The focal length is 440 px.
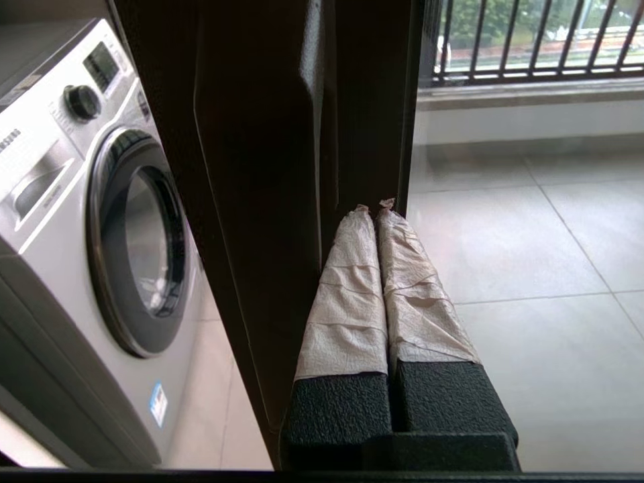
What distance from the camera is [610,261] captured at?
1.509 meters

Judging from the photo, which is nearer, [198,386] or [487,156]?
[198,386]

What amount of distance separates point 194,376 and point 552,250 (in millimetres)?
1294

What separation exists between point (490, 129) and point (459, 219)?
1.929 feet

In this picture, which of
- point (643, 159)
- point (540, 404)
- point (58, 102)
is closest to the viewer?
point (58, 102)

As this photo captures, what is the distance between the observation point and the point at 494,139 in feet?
6.736

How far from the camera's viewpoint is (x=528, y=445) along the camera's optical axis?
107.4 centimetres

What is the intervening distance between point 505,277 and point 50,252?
1351 millimetres

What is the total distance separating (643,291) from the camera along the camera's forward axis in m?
1.409

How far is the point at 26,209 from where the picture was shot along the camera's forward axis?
1.866 ft

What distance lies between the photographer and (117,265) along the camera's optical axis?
750 millimetres

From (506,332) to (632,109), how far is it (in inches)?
52.59

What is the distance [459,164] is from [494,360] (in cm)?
97.0

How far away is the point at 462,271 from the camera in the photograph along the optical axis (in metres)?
1.524

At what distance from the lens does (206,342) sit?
128.6cm

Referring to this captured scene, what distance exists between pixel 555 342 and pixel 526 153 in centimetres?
99.6

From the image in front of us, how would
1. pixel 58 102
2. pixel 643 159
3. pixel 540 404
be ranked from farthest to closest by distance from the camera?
pixel 643 159 > pixel 540 404 > pixel 58 102

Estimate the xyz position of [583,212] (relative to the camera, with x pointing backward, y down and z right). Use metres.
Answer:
(-1.687, -0.113, 1.033)

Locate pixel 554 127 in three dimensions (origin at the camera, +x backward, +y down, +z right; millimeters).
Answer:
(-1997, -530, 1082)

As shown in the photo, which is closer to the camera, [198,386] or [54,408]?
[54,408]

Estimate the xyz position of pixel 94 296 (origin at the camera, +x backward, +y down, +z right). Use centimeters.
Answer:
(-70.5, 8.8, -36.6)

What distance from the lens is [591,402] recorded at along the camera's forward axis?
1151 millimetres

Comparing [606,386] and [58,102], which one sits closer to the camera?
[58,102]
